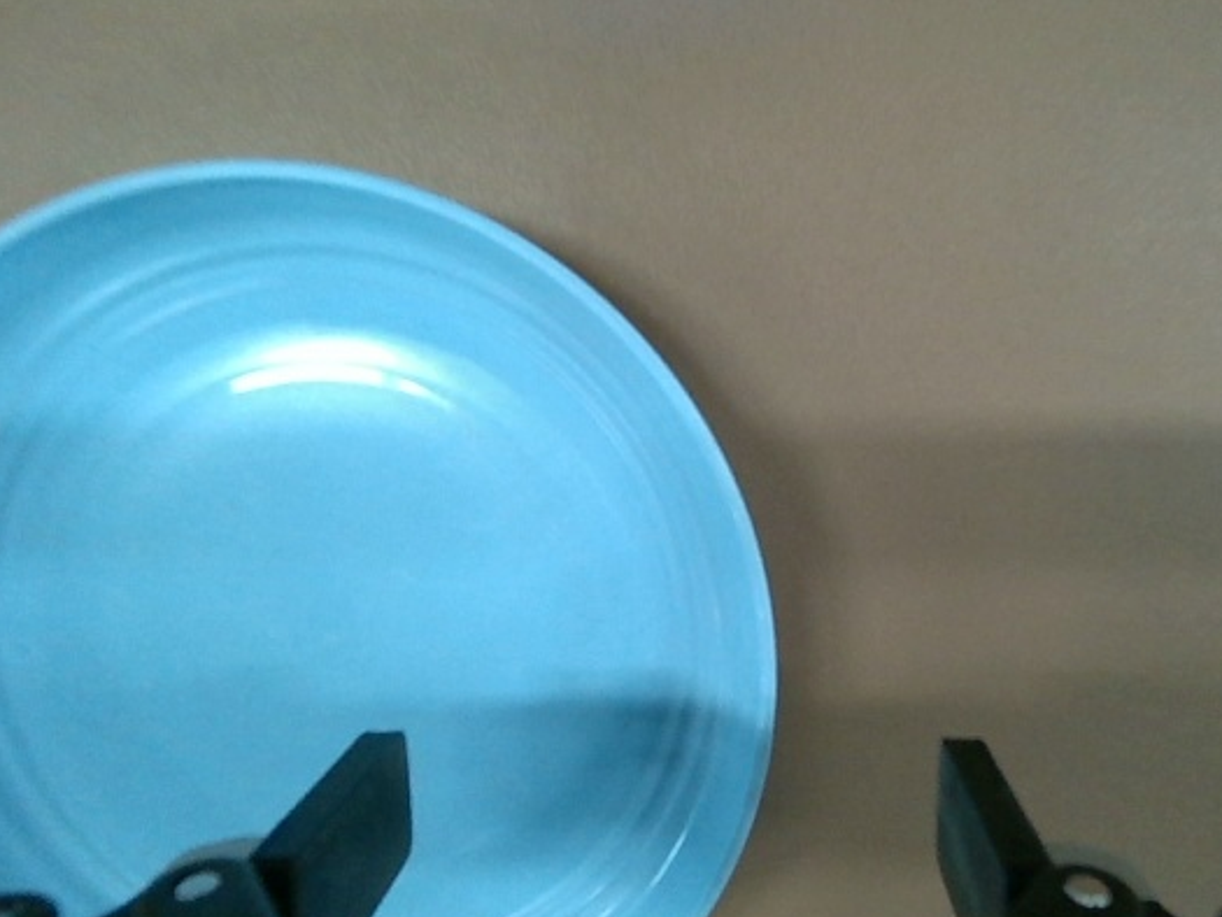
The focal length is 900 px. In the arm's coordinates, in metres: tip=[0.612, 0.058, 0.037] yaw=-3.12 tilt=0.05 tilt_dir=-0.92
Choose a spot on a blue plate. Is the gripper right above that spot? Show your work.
Blue plate: pixel (345, 473)
Spot straight below the gripper: (692, 704)
Error right in the image ~ -0.075 m
Error up in the image ~ 0.050 m
Image right, in the arm's axes = (cos(yaw), sin(yaw)) = (cos(-3.12), sin(-3.12)) = (-1.000, -0.022)
Image up, in the arm's axes = (-sin(yaw), cos(yaw)) = (0.022, -1.000)
Move = error right * image right + error up * image up = -0.075 * (-1.000, -0.022) + 0.050 * (0.022, -1.000) = (0.076, -0.048) m
New position = tip + move = (0.612, 0.058) + (0.076, -0.048) = (0.688, 0.010) m
Length of the move = sqrt(0.076**2 + (-0.048)**2) = 0.090 m
Lined up (within 0.02 m)? 0.090 >= 0.02, so no
